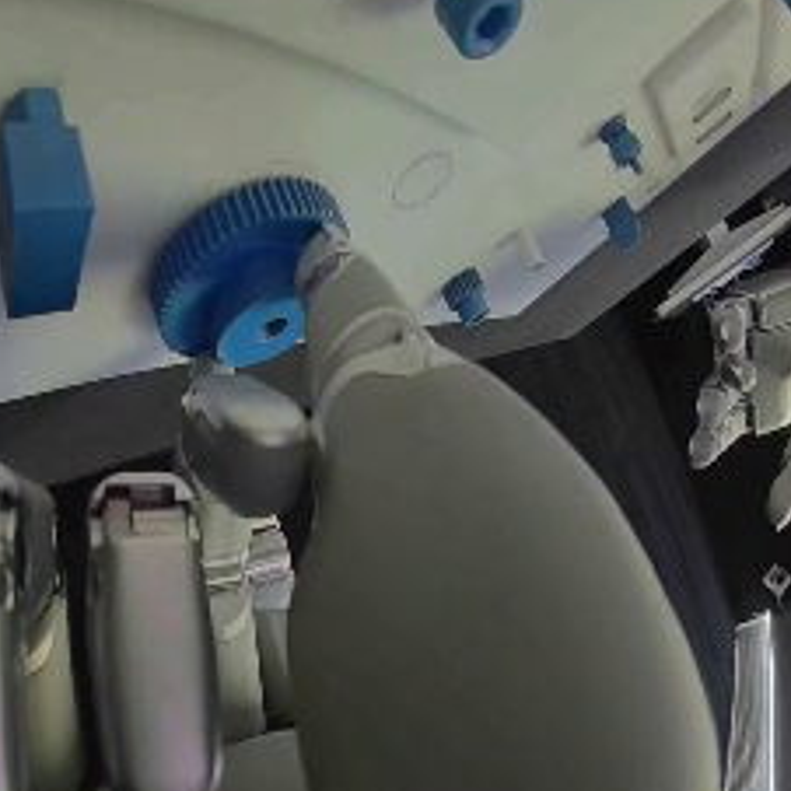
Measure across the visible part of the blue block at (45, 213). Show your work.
Real span ~ 3.2 cm
Edge pixels: (45, 85), (45, 313)
Span in the image = 313 - 85 = 228 px
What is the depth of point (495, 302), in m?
0.31
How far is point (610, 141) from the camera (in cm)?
16.5
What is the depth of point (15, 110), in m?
0.06
